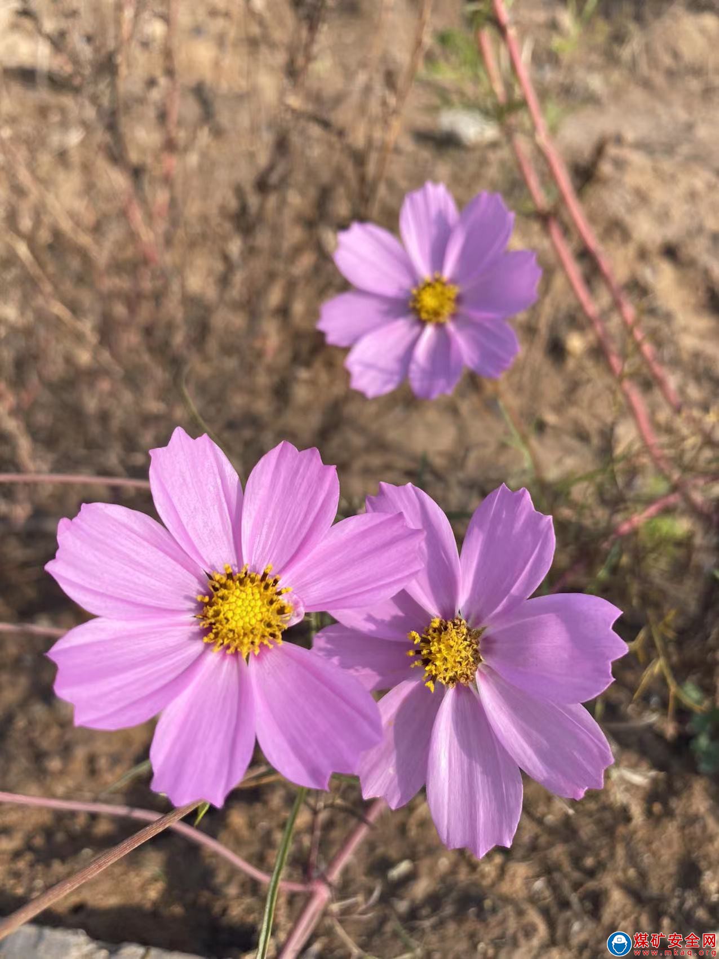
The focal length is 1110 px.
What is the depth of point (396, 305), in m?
0.321
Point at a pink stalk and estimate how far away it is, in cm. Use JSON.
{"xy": [586, 296], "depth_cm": 31.0}
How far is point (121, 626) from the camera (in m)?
0.200
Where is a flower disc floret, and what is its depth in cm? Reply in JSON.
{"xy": [243, 611], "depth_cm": 20.9}
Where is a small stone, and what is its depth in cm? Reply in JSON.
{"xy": [467, 127], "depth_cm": 44.1}
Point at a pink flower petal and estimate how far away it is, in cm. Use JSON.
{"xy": [471, 778], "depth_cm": 20.1}
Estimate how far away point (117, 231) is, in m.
0.415
